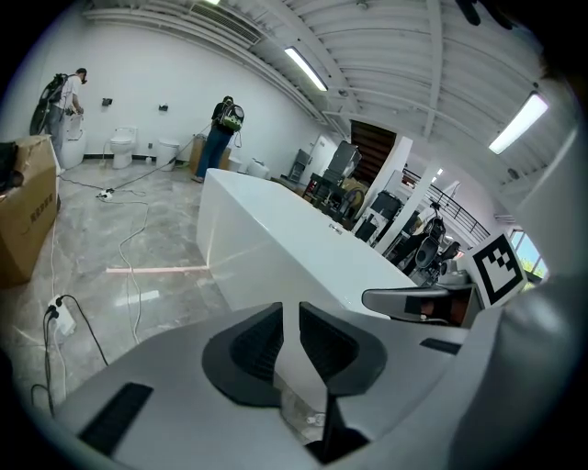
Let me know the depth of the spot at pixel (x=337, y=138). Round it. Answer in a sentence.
The z-distance from the camera to the spot at pixel (x=337, y=138) is 440 cm.
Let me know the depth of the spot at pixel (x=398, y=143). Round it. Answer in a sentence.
The z-distance from the camera to the spot at pixel (x=398, y=143) is 247 cm.
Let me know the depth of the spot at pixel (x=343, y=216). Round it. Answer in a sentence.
The z-distance from the camera to the spot at pixel (x=343, y=216) is 277 cm.
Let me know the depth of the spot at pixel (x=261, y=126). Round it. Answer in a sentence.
The z-distance from the camera to the spot at pixel (x=261, y=126) is 288 cm.
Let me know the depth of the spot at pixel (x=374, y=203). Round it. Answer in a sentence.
The z-distance from the camera to the spot at pixel (x=374, y=203) is 268 cm.
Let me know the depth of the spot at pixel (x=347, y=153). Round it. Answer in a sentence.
The z-distance from the camera to the spot at pixel (x=347, y=153) is 294 cm.
